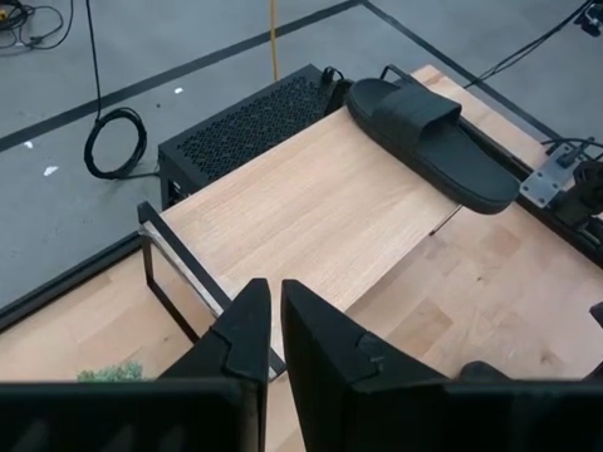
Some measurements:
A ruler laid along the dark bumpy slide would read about 9 in.
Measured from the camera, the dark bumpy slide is 19 in away.
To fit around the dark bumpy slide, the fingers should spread 4 in.
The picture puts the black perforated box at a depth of 44 in.
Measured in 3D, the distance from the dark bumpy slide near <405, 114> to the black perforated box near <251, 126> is 26 in.
